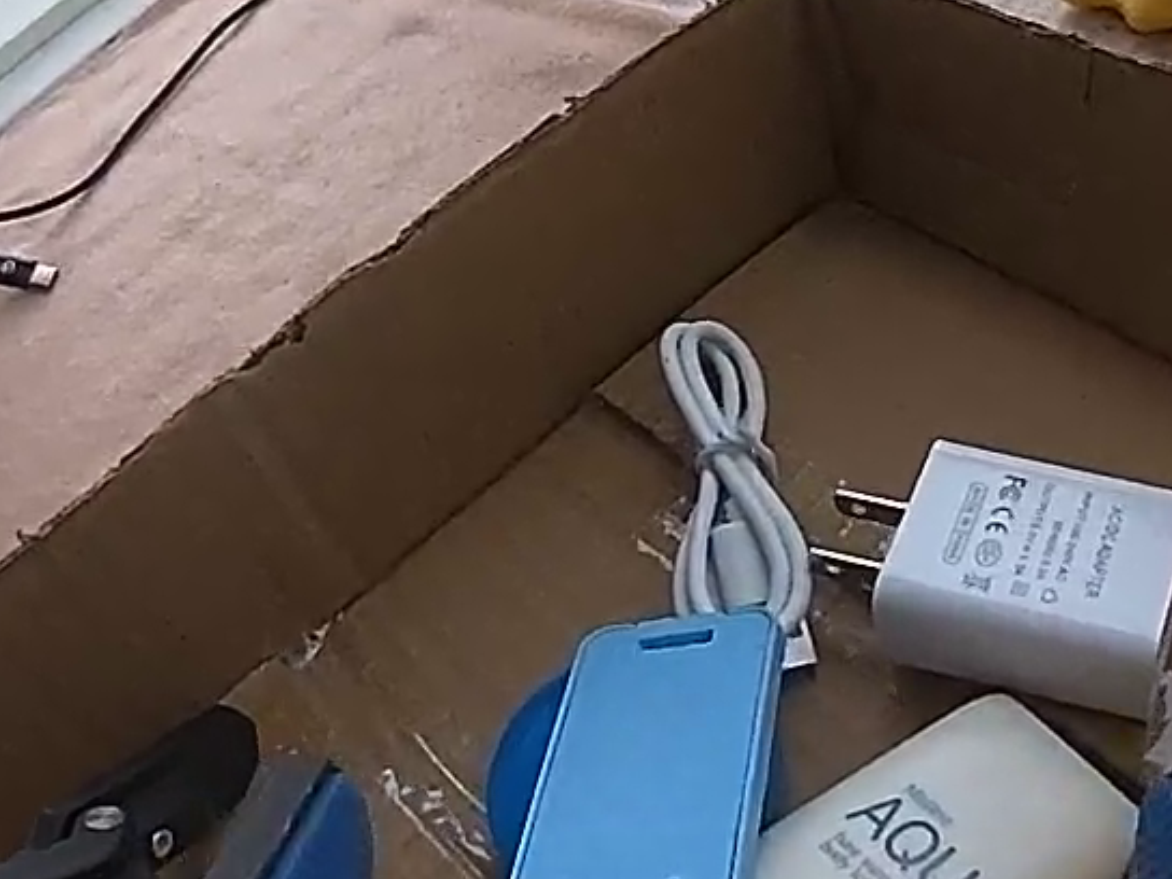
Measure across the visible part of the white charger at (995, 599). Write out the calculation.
Physical size ≈ 3.7 cm
Endpoints: (978, 681), (1026, 458)
Size in pixels = √((1026 − 978)² + (681 − 458)²) = 228 px
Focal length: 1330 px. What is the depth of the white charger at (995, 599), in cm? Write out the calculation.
Distance = focal length × physical size / size in pixels = 1330 × 3.7 / 228 = 21.6 cm
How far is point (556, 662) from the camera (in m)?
0.246
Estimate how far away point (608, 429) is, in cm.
28.0
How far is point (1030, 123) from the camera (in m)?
0.255
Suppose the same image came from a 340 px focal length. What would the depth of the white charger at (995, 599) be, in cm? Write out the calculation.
Distance = focal length × physical size / size in pixels = 340 × 3.7 / 228 = 5.5 cm
